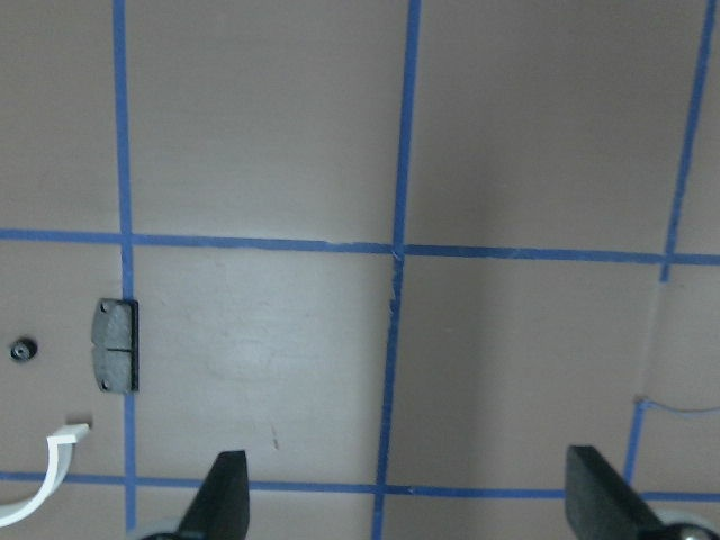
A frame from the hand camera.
What is the true 3D distance from the point at (534, 441) to the point at (620, 161)? I need it in centimetres. Answer in a sentence. The segment joining the point at (534, 441) and the point at (620, 161) has a length of 27.8 cm.
How far does the camera sit from the point at (208, 380)? I need it in centimetres. Answer in a sentence. In this image, the depth of the point at (208, 380) is roughly 49.6 cm.
does the point at (534, 441) exceed 20 cm in distance from the camera
True or false? True.
What distance separates the point at (620, 161) from the camera? I need it in centimetres. Answer in a sentence. The z-distance from the camera to the point at (620, 161) is 45.5 cm.
Say the depth of the point at (585, 170). I need it in centimetres. Answer in a sentence. The point at (585, 170) has a depth from the camera of 45.7 cm.
Relative to the camera, is the point at (281, 97) farther off than the point at (647, 421)? True or false? False.
